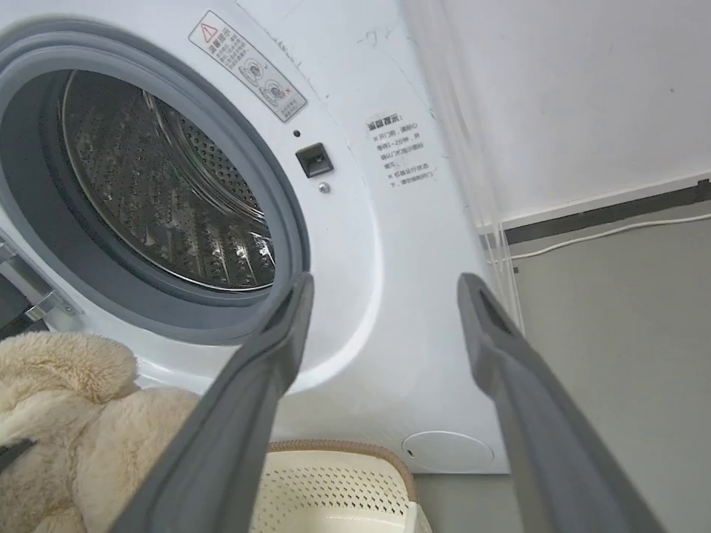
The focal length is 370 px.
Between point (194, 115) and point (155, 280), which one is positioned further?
point (155, 280)

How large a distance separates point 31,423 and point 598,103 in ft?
2.884

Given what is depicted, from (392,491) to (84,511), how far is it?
0.336 metres

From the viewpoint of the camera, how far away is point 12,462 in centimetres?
25.5

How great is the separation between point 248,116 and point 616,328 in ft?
2.081

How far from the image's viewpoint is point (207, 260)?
560 mm

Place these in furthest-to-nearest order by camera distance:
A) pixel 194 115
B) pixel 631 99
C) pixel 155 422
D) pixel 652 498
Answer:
pixel 631 99
pixel 652 498
pixel 155 422
pixel 194 115

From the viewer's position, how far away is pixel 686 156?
63.9cm

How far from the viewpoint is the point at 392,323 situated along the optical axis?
1.068ft

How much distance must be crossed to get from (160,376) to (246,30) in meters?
0.458

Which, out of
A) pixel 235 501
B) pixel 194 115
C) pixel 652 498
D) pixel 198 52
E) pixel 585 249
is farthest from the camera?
pixel 585 249

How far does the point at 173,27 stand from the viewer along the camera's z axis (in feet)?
0.773

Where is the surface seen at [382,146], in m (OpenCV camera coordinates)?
(0.017, -0.077, 0.230)

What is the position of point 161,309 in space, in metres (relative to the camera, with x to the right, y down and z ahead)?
(-0.249, 0.055, 0.475)

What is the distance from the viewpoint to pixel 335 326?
14.73 inches

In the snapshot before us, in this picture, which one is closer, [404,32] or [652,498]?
[404,32]

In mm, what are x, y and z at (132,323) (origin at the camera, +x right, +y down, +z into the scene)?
(-282, 71, 468)

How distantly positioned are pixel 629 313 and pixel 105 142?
0.816 meters

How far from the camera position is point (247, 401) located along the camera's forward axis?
0.070 metres

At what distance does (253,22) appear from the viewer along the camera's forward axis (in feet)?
0.722

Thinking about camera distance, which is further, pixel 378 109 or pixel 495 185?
pixel 495 185

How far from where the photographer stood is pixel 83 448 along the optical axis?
0.916ft

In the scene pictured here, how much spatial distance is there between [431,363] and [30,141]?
1.507 feet
